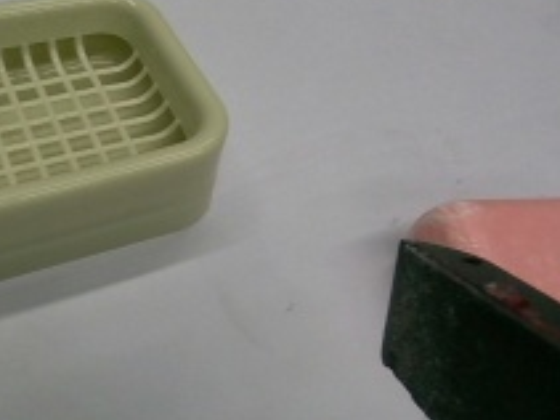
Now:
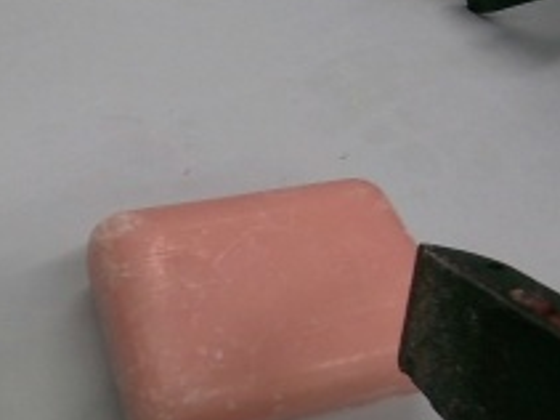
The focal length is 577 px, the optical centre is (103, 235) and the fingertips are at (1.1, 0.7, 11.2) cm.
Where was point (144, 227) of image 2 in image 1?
[481, 213]
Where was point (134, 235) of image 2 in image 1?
[474, 218]
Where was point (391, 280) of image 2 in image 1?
out of view
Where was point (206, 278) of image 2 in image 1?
[538, 257]
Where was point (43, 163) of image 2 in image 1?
[340, 162]
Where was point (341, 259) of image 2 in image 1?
out of view
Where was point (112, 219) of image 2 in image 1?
[451, 204]
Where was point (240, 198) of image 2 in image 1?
[550, 200]
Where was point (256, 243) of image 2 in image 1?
out of view
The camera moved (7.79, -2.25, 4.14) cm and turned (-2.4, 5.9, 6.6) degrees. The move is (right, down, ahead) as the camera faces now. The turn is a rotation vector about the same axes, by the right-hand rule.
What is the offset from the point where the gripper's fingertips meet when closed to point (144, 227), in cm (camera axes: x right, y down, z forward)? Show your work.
In image 1: (481, 213)
Lens distortion: small
Corrected for the turn = (481, 213) rotated by (2.4, -5.9, -6.6) degrees = (397, 153)
Disparity in x = 397 − 144 = 253 px
Pixels from centre = 397 − 103 = 294 px
Depth = (focal length × move right − pixels from centre × move ahead) ÷ disparity = (577 × 7.79 − 294 × 4.14) ÷ 253 = (4494.83 − 1217.16) ÷ 253 = 3277.67 ÷ 253 = 13.0 cm
Right of the camera = (x − centre x) × depth ÷ focal length = (144 − 103) × 13.0 ÷ 577 = 0.9 cm
Down from the camera = (y − centre y) × depth ÷ focal length = (227 − 235) × 13.0 ÷ 577 = -0.2 cm
Offset = (right, down, depth) − fingertips = (0.9, -0.2, 13.0) − (1.1, 0.7, 11.2) = (-0.2, -0.9, 1.8) cm
Would closing now pinch that exact spot? no
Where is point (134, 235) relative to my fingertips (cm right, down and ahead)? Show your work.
In image 1: (474, 218)
Lens distortion: small
Corrected for the turn = (474, 218) rotated by (2.4, -5.9, -6.6) degrees = (391, 158)
Disparity in x = 391 − 134 = 257 px
Pixels from centre = 391 − 103 = 288 px
Depth = (focal length × move right − pixels from centre × move ahead) ÷ disparity = (577 × 7.79 − 288 × 4.14) ÷ 257 = (4494.83 − 1192.32) ÷ 257 = 3302.51 ÷ 257 = 12.9 cm
Right of the camera = (x − centre x) × depth ÷ focal length = (134 − 103) × 12.9 ÷ 577 = 0.7 cm
Down from the camera = (y − centre y) × depth ÷ focal length = (235 − 235) × 12.9 ÷ 577 = 0.0 cm
Offset = (right, down, depth) − fingertips = (0.7, 0.0, 12.9) − (1.1, 0.7, 11.2) = (-0.4, -0.7, 1.7) cm
Would closing now pinch that exact spot? no
